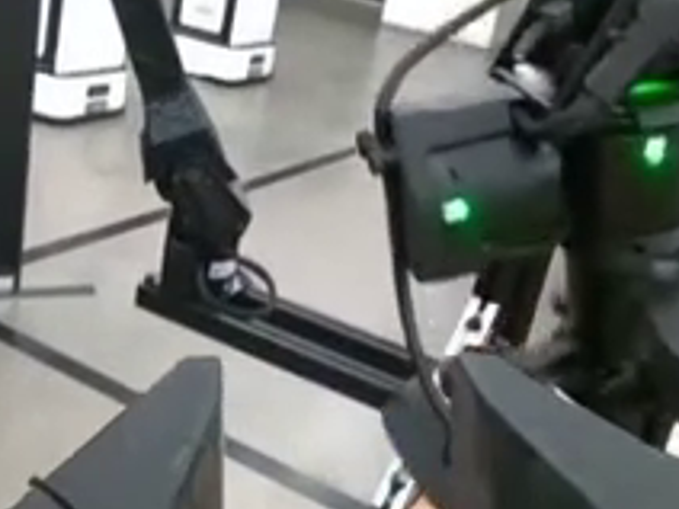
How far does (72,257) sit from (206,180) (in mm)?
2068

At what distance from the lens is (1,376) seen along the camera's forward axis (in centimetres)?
208.8

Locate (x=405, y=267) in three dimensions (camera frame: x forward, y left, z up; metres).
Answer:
(0.457, -0.027, -0.005)

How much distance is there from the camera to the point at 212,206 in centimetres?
72.7

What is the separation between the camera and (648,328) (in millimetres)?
451

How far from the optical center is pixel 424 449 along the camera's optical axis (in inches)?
23.11

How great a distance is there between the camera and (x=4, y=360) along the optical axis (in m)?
2.156

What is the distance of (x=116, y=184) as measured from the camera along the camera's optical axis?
3.261m

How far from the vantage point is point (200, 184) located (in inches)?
28.17

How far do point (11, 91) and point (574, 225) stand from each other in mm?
2189

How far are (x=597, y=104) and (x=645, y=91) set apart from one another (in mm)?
20

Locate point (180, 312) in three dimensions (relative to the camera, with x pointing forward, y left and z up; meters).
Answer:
(0.761, 0.119, -0.042)

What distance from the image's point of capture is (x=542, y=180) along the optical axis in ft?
1.398

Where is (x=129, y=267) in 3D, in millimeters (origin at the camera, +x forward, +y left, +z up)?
(2705, 563, -33)

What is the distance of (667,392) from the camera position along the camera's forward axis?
1.463 feet

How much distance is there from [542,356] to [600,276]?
0.059 metres
